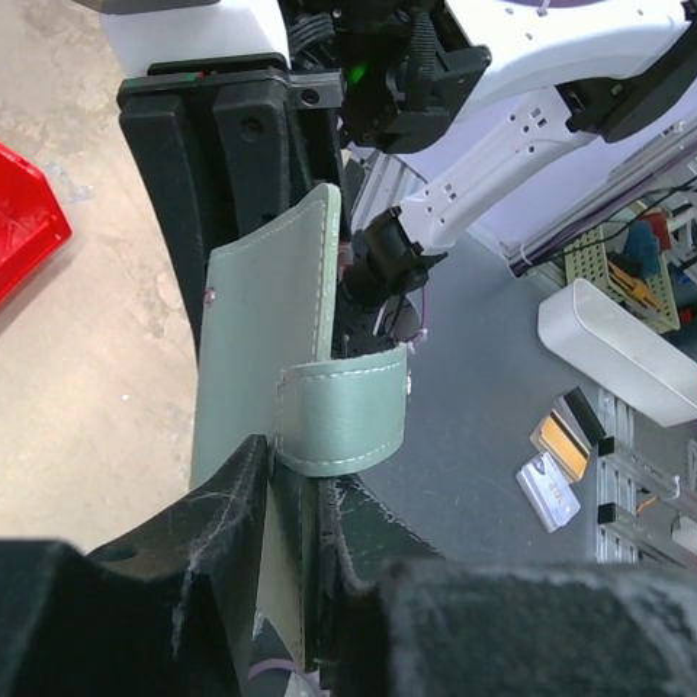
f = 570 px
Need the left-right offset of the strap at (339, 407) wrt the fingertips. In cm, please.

1.1 centimeters right

